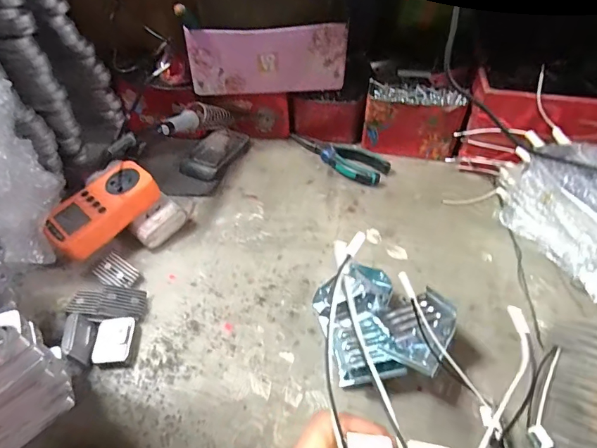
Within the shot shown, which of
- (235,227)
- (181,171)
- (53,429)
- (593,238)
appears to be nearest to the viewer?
(53,429)

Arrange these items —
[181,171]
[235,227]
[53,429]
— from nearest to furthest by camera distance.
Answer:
[53,429]
[235,227]
[181,171]

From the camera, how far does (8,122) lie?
37.9cm

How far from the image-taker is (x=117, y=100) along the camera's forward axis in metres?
0.593

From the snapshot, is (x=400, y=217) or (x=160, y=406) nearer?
(x=160, y=406)

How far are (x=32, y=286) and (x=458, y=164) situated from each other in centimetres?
55.2

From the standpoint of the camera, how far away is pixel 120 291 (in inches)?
16.14

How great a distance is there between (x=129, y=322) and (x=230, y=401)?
5.06 inches

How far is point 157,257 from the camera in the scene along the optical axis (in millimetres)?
469

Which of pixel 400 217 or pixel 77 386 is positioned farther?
pixel 400 217

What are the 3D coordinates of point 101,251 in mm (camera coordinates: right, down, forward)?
(-233, 33, 463)

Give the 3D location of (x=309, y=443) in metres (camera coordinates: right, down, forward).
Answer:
(0.005, 0.112, 0.206)

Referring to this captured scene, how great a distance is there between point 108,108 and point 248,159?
22.7 cm

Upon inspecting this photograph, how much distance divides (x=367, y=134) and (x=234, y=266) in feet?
0.907

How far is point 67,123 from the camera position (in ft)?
1.747

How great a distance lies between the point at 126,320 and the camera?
390 mm

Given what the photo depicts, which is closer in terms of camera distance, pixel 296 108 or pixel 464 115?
pixel 464 115

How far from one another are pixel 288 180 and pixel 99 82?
1.010ft

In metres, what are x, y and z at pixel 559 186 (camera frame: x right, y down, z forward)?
(0.255, -0.037, 0.411)

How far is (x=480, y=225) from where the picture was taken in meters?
0.493

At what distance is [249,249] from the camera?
0.472 m

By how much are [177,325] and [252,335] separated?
0.261 feet

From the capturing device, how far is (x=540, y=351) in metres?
0.370
